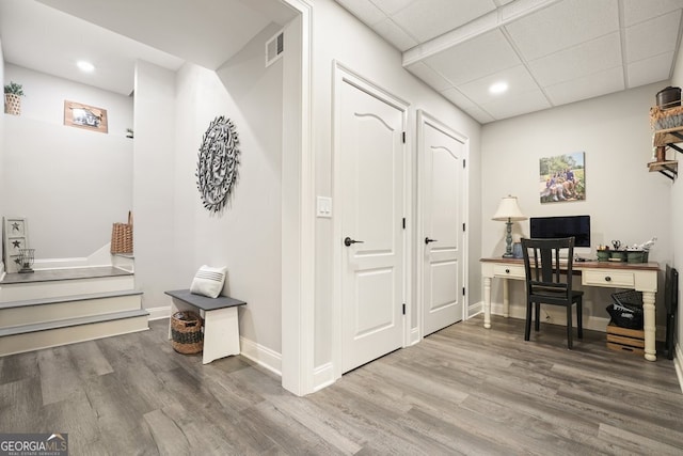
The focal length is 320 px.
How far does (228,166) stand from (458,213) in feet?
8.29

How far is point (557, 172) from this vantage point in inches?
145

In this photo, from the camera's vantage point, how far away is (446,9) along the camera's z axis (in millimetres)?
2262

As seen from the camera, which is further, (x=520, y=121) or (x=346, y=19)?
(x=520, y=121)

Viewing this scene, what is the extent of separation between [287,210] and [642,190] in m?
3.52

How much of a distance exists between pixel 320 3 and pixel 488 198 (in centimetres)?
315

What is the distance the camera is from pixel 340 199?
220 centimetres

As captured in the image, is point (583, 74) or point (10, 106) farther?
point (10, 106)

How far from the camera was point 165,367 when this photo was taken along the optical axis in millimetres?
2316

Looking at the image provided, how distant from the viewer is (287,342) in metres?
2.01

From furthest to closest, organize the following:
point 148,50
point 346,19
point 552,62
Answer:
point 148,50 > point 552,62 > point 346,19

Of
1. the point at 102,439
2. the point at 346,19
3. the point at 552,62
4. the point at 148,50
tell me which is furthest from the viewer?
the point at 148,50

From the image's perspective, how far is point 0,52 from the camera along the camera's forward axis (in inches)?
127

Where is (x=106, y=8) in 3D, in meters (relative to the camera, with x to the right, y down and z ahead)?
(-1.68, -1.57, 2.29)

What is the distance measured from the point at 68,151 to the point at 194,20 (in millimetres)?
2929

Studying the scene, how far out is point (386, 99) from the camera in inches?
104

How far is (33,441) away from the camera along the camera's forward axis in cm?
148

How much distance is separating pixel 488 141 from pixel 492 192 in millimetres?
682

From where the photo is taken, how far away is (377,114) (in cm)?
254

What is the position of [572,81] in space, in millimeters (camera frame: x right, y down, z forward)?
(2229, -1411, 3102)

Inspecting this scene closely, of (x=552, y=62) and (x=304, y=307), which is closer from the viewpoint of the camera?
(x=304, y=307)

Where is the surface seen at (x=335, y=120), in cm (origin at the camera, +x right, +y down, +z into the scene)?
(-4, -72, 215)

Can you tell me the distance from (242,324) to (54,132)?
364cm
